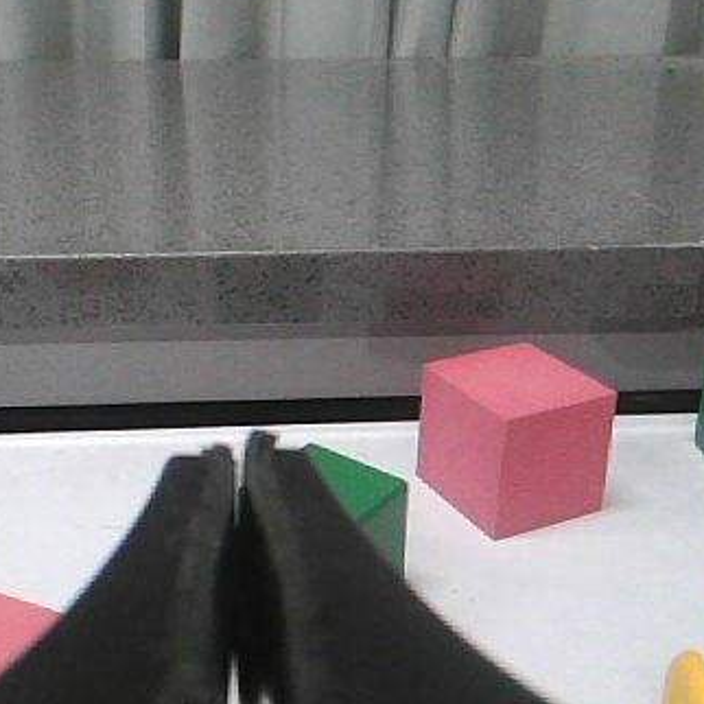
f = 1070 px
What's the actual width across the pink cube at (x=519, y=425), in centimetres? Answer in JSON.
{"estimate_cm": 8.4}
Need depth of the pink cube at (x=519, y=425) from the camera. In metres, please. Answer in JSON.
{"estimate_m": 0.453}
